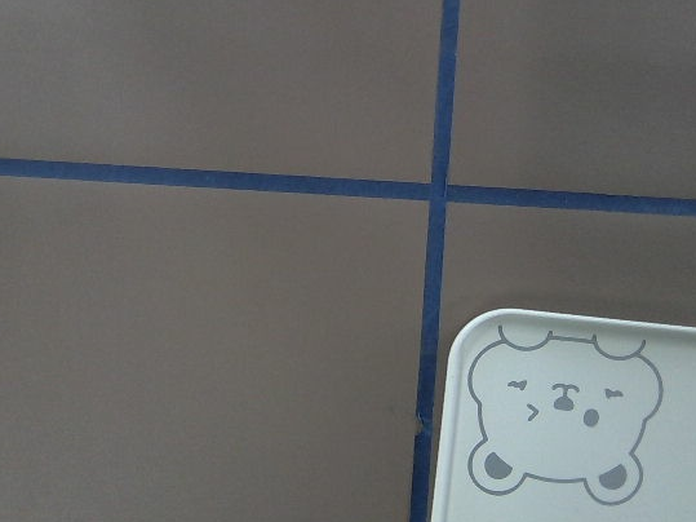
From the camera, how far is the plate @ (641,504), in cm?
35.7 cm or so.
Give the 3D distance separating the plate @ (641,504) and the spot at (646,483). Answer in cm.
approx 1.3 cm
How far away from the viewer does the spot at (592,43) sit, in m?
I'd say 0.346 m.
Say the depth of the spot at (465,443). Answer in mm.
It's 352 mm away.
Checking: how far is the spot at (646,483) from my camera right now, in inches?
Maybe 14.0 in.
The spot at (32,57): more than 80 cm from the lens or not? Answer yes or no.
no
